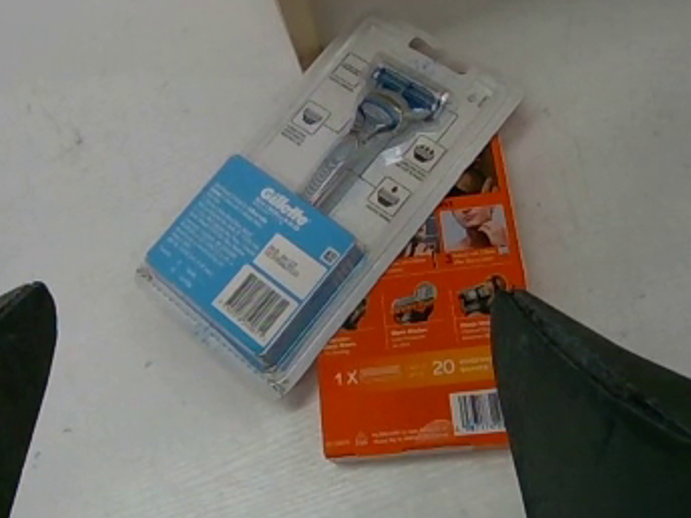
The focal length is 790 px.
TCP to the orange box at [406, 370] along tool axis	86 mm
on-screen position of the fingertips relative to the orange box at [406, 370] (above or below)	above
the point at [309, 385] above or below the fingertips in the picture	below
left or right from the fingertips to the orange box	right
